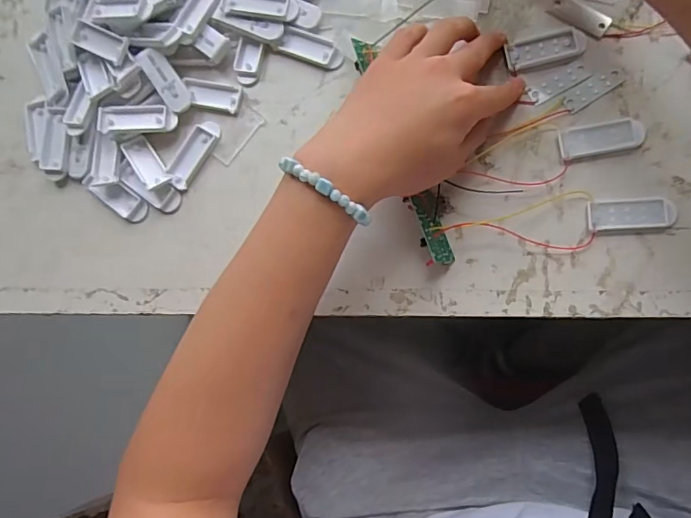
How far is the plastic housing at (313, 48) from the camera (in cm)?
37.4
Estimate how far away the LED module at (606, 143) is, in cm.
34.1
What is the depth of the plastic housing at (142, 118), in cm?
37.5
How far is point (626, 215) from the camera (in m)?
0.331
